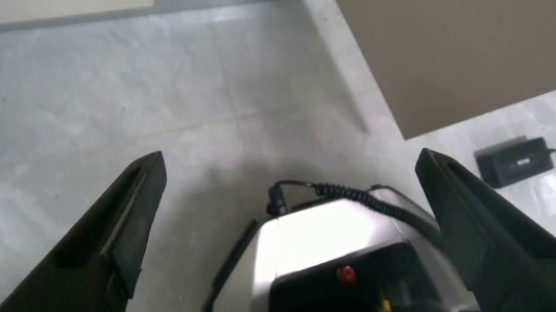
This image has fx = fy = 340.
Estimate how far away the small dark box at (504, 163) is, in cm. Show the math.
True span ≈ 19.9 cm
Edge pixels: (480, 172), (549, 149)
Span in pixels = √((549 - 480)² + (172 - 149)²) = 73 px
Depth = focal length · true span / span in pixels = 340 · 19.9 / 73 = 92.7 cm
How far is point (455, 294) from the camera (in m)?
0.593
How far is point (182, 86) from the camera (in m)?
0.769
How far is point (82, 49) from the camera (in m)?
0.725
